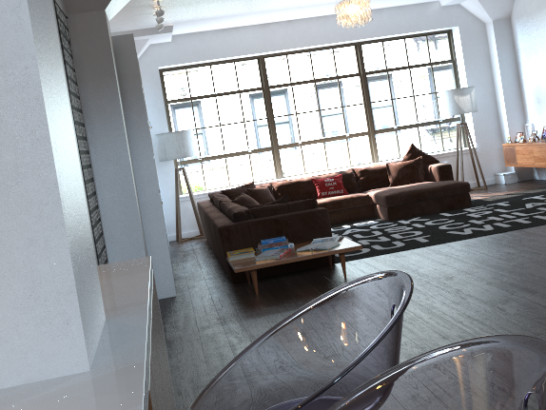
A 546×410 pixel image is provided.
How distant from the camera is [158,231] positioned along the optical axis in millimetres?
7772

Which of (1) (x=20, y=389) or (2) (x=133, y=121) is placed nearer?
(1) (x=20, y=389)

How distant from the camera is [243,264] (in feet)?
23.6

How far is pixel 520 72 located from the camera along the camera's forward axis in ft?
42.0

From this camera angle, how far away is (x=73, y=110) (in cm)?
602

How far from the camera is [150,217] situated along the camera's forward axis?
7.75 meters

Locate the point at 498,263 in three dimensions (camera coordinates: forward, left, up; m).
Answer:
(6.82, -1.85, -0.48)

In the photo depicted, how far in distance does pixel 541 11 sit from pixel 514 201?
10.0 ft

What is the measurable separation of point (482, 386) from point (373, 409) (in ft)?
0.57

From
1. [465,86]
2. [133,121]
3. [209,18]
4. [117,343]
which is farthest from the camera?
[465,86]

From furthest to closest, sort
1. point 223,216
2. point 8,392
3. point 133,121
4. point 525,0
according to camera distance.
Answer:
point 525,0 > point 223,216 > point 133,121 > point 8,392

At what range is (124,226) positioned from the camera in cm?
708

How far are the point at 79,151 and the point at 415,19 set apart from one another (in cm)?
821

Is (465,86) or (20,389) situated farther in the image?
(465,86)

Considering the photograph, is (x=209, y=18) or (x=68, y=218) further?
(x=209, y=18)

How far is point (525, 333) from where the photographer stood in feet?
15.4

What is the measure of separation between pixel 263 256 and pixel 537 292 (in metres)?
2.50

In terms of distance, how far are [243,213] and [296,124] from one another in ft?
17.2

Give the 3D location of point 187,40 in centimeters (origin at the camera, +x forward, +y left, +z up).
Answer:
(1248, 126, 243)

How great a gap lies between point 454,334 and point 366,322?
3.34 meters

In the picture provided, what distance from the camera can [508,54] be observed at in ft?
42.2

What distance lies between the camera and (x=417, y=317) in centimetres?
550

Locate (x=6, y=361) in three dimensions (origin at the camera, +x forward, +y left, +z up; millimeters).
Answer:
(1923, 586, -344)
